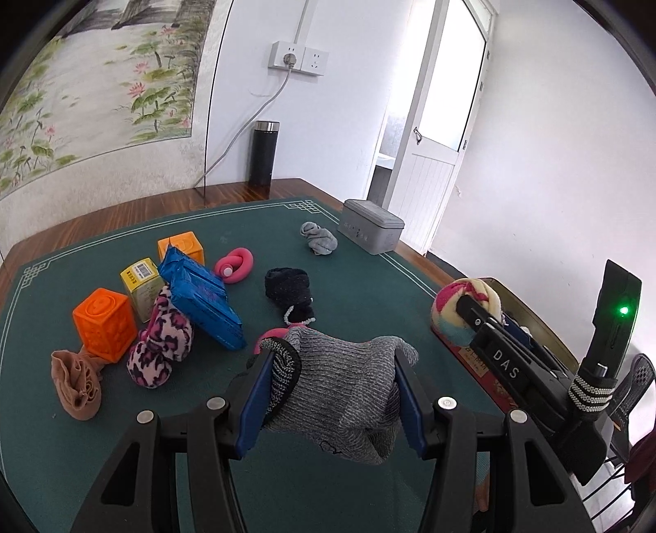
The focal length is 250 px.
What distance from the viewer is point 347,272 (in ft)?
1.310

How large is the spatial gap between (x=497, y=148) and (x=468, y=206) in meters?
0.456

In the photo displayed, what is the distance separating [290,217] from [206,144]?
0.340 m

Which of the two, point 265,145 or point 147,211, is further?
point 265,145

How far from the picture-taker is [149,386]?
171mm

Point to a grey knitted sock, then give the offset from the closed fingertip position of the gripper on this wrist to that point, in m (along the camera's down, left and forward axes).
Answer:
(345, 390), offset (0.009, -0.006, -0.028)

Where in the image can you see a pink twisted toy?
(234,265)

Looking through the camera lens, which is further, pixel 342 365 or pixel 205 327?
pixel 205 327

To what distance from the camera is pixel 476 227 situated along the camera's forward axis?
1.426m

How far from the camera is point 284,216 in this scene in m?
0.520

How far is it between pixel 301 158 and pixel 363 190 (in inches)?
13.72

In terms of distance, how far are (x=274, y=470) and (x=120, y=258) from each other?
390mm

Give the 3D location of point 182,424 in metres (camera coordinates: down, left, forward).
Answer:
(0.046, 0.050, 0.065)

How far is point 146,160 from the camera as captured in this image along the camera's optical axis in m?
0.451

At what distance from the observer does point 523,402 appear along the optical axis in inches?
3.78

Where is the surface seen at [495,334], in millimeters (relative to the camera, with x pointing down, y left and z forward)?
(28, -98, 127)

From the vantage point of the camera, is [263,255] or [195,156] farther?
[195,156]

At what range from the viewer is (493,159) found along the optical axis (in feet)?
3.855

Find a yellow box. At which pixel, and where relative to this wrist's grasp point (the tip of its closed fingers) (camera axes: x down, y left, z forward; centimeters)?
(142,283), offset (-4.0, 20.3, 8.4)

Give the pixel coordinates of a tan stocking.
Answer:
(78,386)

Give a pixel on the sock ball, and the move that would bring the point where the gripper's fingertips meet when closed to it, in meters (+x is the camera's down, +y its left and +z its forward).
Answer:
(451, 308), offset (-0.018, -0.104, 0.070)

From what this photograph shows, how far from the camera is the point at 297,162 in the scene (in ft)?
2.440

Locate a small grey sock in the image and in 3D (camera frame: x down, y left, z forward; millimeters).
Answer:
(320,238), at (-82, 18, 407)
